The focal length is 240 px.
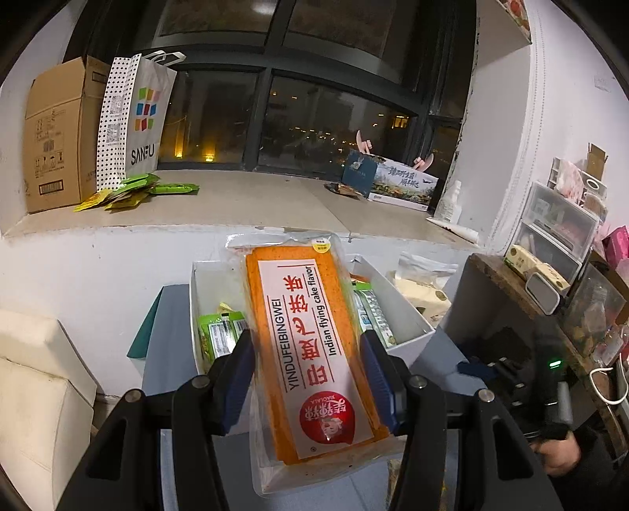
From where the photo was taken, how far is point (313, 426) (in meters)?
0.090

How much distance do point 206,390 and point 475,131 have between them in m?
1.034

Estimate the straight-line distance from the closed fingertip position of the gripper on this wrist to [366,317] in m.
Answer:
0.227

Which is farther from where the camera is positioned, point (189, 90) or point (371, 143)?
point (371, 143)

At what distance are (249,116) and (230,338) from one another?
82.2cm

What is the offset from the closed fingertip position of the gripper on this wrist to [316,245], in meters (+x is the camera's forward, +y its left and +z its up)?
(0.012, -0.004, 0.051)

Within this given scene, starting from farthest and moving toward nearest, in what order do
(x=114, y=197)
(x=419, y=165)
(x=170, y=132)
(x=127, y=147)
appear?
(x=419, y=165)
(x=170, y=132)
(x=127, y=147)
(x=114, y=197)

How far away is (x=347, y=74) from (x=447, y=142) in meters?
0.512

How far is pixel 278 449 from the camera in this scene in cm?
8.5

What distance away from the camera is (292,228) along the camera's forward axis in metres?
0.456

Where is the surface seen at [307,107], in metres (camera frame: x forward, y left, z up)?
(0.784, 0.010, 0.639)

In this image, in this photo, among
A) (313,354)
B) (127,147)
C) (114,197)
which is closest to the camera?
(313,354)

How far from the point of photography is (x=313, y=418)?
92mm

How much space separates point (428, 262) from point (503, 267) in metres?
0.450

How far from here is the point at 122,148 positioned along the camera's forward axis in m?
0.427

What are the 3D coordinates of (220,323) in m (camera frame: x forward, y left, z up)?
(0.288, 0.113, -0.064)

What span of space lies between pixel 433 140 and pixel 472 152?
28.0cm

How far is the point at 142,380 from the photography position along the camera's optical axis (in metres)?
0.565

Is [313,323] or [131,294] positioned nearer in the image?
[313,323]

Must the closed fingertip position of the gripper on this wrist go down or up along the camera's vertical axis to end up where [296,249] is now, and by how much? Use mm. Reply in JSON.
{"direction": "up", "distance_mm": 48}

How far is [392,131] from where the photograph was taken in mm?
919

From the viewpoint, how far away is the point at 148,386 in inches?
9.79

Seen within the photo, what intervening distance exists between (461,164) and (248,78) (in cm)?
86.6

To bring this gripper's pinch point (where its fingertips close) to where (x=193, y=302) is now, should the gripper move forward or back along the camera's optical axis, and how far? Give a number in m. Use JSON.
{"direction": "forward", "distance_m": 0.130}

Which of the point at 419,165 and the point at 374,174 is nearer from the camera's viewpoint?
the point at 374,174

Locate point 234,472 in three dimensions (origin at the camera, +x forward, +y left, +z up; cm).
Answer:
(19.1, 8.4, -22.3)

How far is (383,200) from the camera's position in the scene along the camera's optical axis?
813 mm
